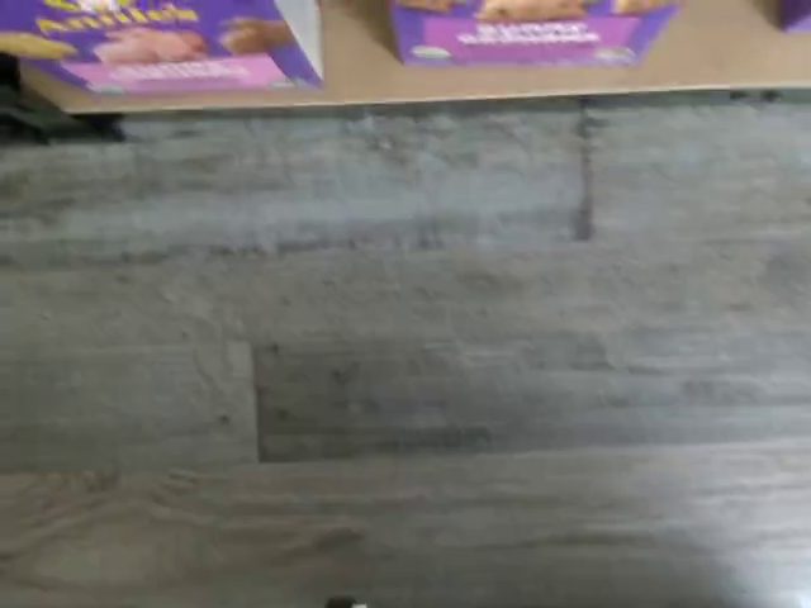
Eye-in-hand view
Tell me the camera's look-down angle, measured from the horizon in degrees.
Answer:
87°
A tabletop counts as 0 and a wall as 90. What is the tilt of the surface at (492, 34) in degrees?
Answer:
89°
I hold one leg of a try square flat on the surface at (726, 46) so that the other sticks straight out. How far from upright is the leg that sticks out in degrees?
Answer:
0°
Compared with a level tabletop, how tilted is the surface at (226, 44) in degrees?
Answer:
88°
